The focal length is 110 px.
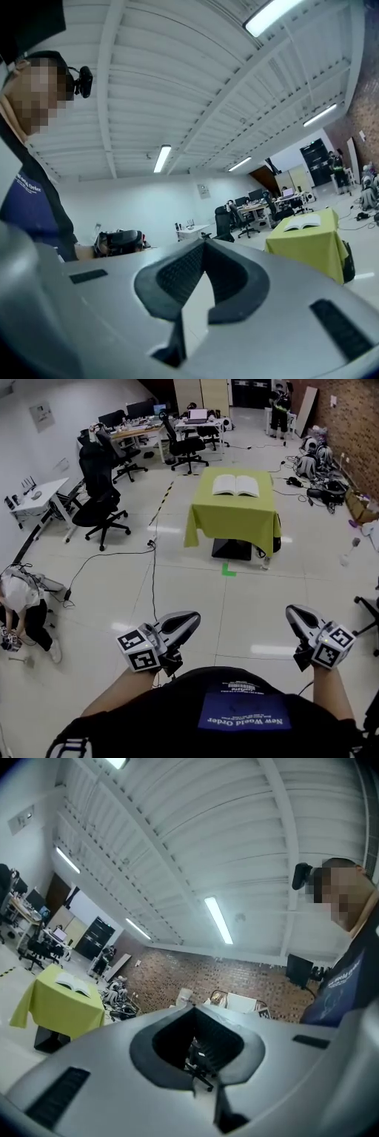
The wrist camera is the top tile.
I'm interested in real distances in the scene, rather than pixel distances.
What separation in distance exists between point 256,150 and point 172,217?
429.5 centimetres

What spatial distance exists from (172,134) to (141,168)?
1.76m

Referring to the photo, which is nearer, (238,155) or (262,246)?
(262,246)

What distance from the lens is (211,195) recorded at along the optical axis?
452.1 cm

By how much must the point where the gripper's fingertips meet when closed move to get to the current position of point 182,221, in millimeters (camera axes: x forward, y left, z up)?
(3659, 256, -1049)

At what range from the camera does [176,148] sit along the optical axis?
299.8 centimetres

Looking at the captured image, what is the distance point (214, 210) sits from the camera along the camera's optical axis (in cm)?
432.4

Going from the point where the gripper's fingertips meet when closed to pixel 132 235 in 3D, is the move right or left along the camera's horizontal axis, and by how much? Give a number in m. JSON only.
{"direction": "left", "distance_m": 0.141}

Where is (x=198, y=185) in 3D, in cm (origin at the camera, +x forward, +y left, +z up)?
(442.4, -36.4, 16.2)

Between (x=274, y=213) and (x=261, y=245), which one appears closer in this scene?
(x=261, y=245)

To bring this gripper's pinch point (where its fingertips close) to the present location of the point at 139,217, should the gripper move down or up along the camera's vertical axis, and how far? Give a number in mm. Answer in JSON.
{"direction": "down", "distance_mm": 826}

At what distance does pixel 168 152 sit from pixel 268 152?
423.4cm

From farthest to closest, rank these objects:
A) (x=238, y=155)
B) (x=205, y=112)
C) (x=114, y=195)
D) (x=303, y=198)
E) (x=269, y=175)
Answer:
1. (x=269, y=175)
2. (x=238, y=155)
3. (x=114, y=195)
4. (x=303, y=198)
5. (x=205, y=112)

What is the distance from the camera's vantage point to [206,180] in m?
4.67

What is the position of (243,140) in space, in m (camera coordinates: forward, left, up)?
(2.857, -1.537, 1.442)

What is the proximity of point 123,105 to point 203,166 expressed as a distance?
11.999ft

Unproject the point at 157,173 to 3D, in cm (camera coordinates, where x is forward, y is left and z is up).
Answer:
(401.4, 117.3, 57.2)

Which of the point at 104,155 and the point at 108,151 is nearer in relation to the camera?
the point at 108,151

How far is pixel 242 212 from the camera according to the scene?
3.69 metres

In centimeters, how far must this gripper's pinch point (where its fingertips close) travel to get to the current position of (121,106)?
219.3

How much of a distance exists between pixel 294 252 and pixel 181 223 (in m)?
3.36

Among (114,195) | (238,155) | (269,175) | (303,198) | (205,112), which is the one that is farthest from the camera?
(269,175)

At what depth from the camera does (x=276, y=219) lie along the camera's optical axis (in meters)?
2.31

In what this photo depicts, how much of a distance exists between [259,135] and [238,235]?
11.181 ft

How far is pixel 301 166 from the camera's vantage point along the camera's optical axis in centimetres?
424.1

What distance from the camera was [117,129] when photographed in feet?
6.02

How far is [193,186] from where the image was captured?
4384mm
